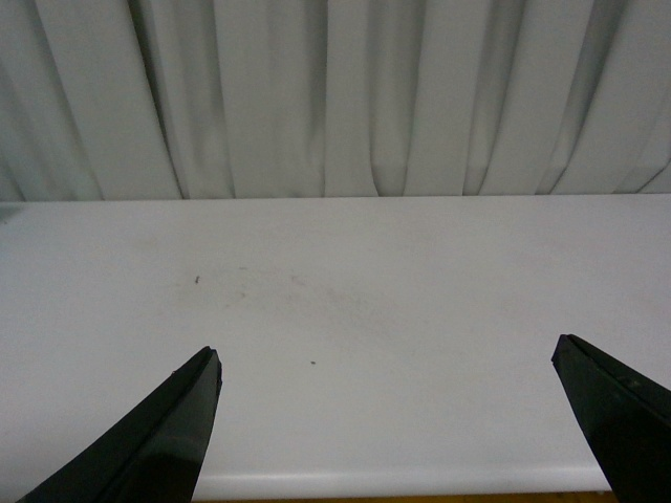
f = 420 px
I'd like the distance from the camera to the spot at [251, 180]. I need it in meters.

0.659 meters.

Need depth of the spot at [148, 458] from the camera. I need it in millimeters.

69 millimeters.

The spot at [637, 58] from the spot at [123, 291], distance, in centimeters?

76.0 centimeters.

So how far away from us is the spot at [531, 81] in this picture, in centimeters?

59.0 centimeters.

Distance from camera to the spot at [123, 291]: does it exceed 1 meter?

No.

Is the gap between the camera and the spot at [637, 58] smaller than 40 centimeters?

No.

